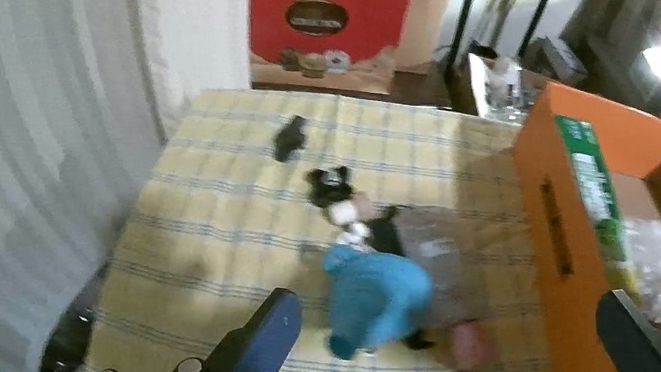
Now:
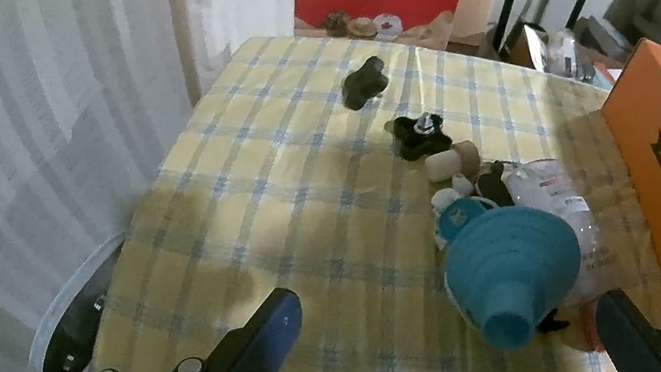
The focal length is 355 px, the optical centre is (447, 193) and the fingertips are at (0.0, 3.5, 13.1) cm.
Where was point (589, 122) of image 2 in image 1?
[494, 162]
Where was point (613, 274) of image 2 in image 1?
[484, 304]
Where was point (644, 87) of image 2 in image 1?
[539, 132]
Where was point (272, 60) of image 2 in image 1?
[220, 114]
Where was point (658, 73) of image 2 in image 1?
[549, 119]
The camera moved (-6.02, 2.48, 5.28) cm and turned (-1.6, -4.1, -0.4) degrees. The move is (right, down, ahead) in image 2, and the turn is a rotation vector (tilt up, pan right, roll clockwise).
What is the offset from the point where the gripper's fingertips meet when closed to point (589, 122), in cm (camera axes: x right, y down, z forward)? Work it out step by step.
In image 1: (494, 162)
Lens distortion: too large to triangulate
Depth by eye: about 32.1 cm
Right of the camera: about 13.8 cm
Down from the camera: about -6.9 cm
Offset = (right, down, depth) - fingertips = (13.8, -6.9, 32.1) - (0.0, 3.5, 13.1) = (13.8, -10.4, 19.0) cm
Between the fingers? no
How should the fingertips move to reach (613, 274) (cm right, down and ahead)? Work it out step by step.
In image 1: (484, 304)
Lens distortion: too large to triangulate
Depth by eye: about 18.1 cm
Right of the camera: about 9.3 cm
Down from the camera: about 4.6 cm
Offset = (right, down, depth) - fingertips = (9.3, 4.6, 18.1) - (0.0, 3.5, 13.1) = (9.3, 1.1, 5.0) cm
Between the fingers? no
